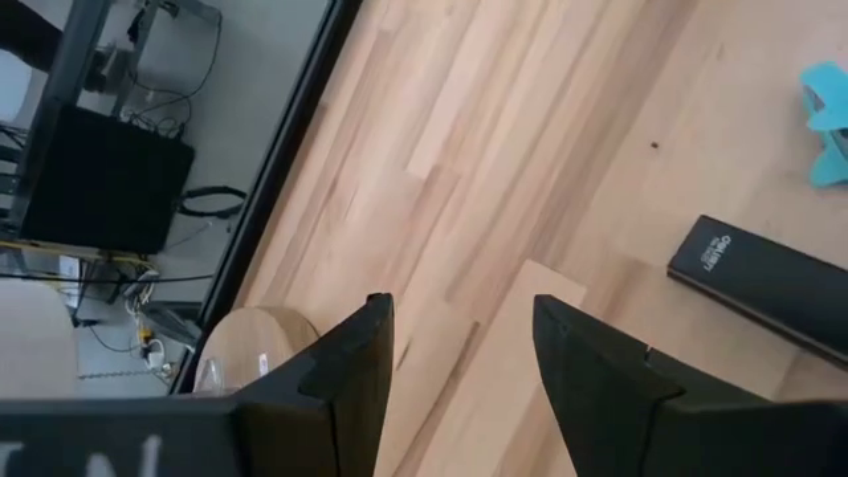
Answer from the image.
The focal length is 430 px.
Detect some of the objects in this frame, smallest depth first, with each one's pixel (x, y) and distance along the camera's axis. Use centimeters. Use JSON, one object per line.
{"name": "black rectangular box", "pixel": [802, 297], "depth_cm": 15.9}
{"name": "round wooden object", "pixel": [248, 343], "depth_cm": 35.1}
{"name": "black cable", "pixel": [182, 208], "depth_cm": 175.1}
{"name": "black rectangular box", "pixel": [93, 179], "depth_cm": 194.4}

